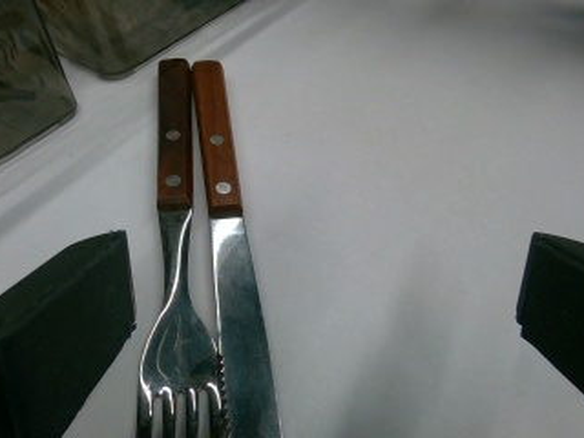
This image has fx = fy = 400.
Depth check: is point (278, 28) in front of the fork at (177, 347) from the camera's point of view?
no
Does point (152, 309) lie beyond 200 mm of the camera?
no
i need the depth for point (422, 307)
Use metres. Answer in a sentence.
Seen from the camera, point (422, 307) lies at a depth of 0.139 m.
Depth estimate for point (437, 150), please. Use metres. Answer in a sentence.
The estimated depth of point (437, 150) from the camera is 0.191 m.
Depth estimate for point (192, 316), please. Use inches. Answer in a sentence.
In this image, the depth of point (192, 316) is roughly 5.0 in.
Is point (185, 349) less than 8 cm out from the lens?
no
